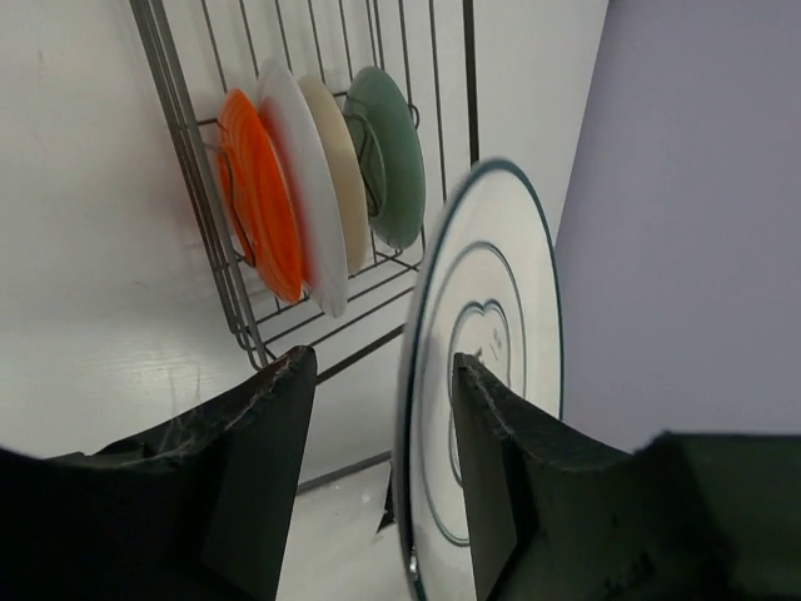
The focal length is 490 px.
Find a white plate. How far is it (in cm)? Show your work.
Position in the image: (301, 189)
Edge pixels: (272, 60), (340, 315)
Span in the image = √((340 − 272)² + (315 − 60)²) = 264 px
Real span ≈ 16.3 cm
Depth = focal length × real span ÷ span in the image = 490 × 16.3 ÷ 264 = 30.3 cm
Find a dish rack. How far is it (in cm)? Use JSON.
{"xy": [188, 163], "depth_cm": 37.5}
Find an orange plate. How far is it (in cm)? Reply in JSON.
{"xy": [257, 189], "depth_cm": 29.1}
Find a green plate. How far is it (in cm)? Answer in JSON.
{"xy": [388, 152], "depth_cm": 38.2}
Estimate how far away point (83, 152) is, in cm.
32.6
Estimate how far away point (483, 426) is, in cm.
9.1
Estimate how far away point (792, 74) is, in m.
0.64
